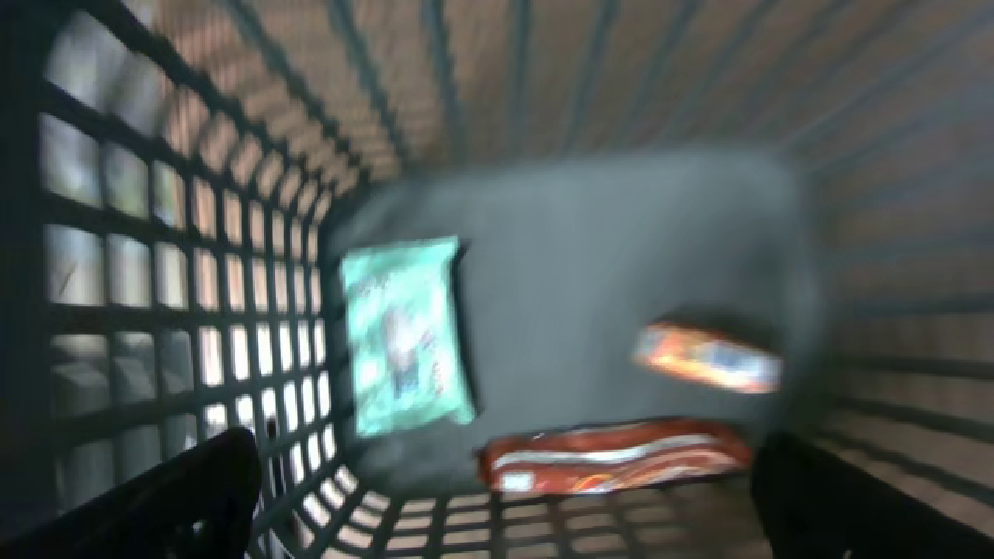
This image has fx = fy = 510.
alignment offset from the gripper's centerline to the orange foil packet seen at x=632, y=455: 8.9 cm right, 18.3 cm down.
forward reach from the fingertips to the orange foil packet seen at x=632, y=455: 18.2 cm.
